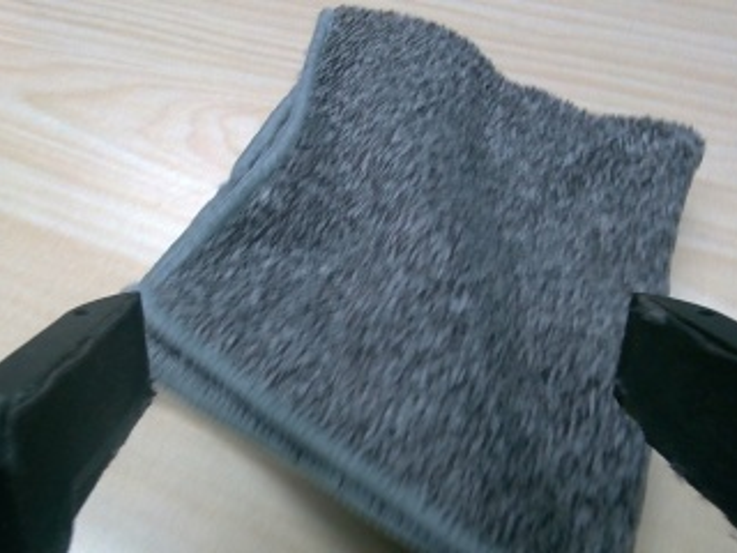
Of the towel at column 447, row 286 and pixel column 291, row 42, which sits deeper in the scene? pixel column 291, row 42
What's farther from the viewpoint: pixel column 229, row 183 or pixel column 650, row 390? pixel column 229, row 183
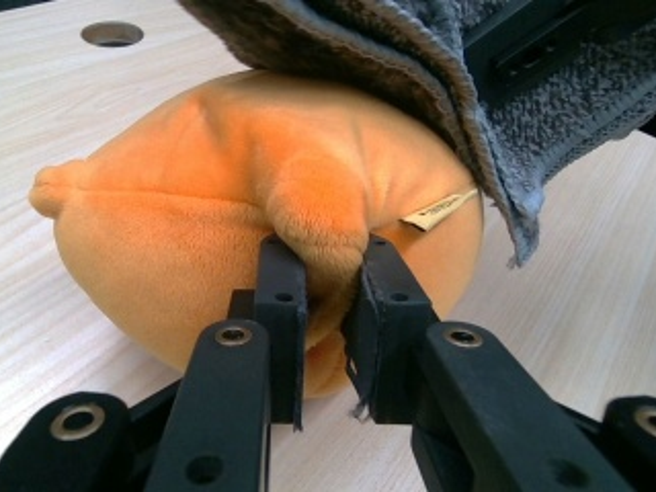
Of pixel column 390, row 156 and the orange plush toy at column 240, row 216, which sits deeper in the scene? pixel column 390, row 156
What's farther from the viewpoint: pixel column 392, row 374 or pixel column 48, row 29? pixel column 48, row 29
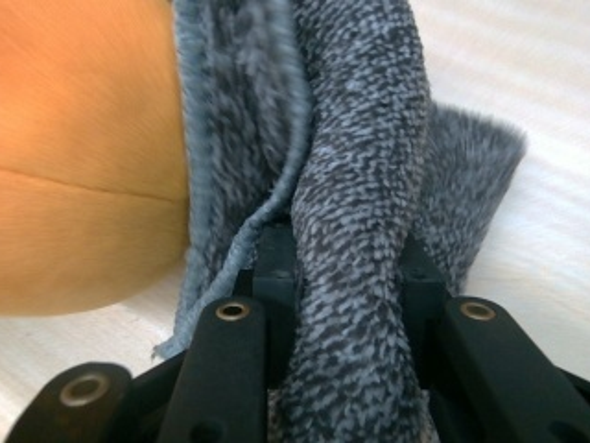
Of pixel column 159, row 386 and pixel column 581, row 242, which sits deeper in the scene? pixel column 581, row 242
What's farther from the viewpoint: the cloth at column 358, row 185 or pixel column 107, row 346? pixel column 107, row 346
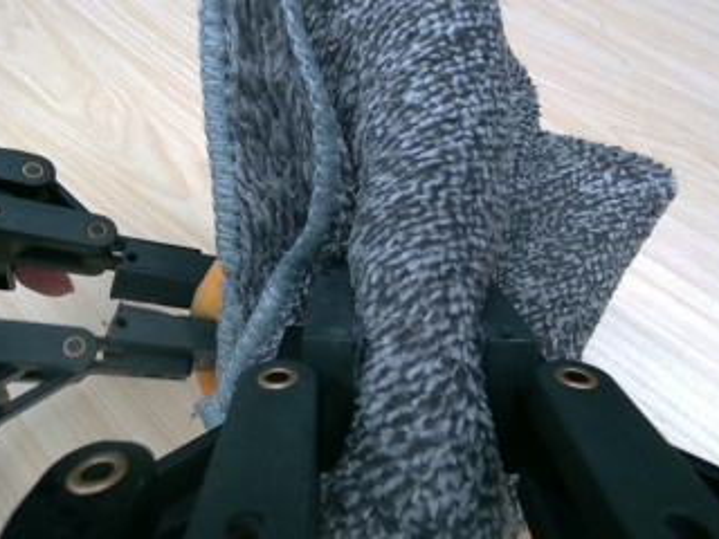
Of pixel column 412, row 149 and pixel column 1, row 481, which sits deeper in the scene? pixel column 1, row 481
What's farther from the viewpoint: pixel column 558, row 95 or pixel column 290, row 64? pixel column 558, row 95
